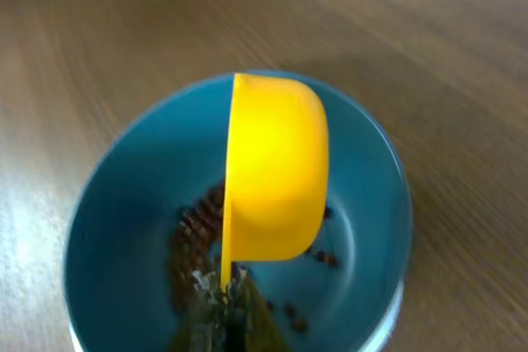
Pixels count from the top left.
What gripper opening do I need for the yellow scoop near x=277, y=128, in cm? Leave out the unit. 3.0
